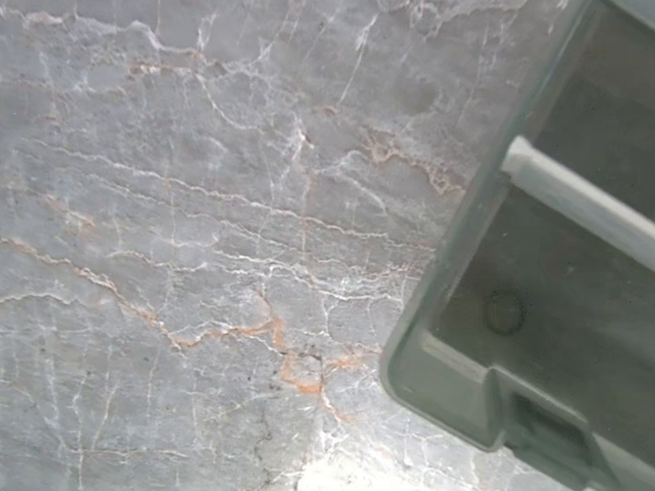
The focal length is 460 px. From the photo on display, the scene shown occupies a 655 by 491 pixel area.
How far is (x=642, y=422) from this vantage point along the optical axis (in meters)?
0.137

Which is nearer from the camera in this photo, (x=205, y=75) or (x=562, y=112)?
(x=562, y=112)

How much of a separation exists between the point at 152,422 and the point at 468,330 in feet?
0.404

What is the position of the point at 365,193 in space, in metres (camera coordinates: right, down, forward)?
(0.015, -0.017, 0.168)

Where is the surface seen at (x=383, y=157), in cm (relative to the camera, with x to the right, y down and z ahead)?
(2.1, -2.9, 16.6)

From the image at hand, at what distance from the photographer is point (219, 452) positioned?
18.8 cm

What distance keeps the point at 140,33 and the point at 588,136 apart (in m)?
0.158

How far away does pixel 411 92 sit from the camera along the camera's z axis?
163 mm

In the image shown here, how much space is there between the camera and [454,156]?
158mm

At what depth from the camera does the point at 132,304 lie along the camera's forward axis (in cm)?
19.6

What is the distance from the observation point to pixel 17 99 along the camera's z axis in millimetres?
206

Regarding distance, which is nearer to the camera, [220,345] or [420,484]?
[420,484]

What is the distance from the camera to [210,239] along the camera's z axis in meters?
0.186

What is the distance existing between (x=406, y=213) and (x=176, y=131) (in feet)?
0.280

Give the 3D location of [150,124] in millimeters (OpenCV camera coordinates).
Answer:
(-57, -39, 191)

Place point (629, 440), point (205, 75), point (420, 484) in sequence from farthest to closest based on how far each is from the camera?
point (205, 75)
point (420, 484)
point (629, 440)

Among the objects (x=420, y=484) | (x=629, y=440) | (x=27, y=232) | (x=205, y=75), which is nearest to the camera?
(x=629, y=440)

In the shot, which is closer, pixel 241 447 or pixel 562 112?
pixel 562 112

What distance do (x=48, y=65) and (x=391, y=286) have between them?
139 mm

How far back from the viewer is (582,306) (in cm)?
14.2

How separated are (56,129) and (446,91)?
0.138 m

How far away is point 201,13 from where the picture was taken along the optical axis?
0.606ft
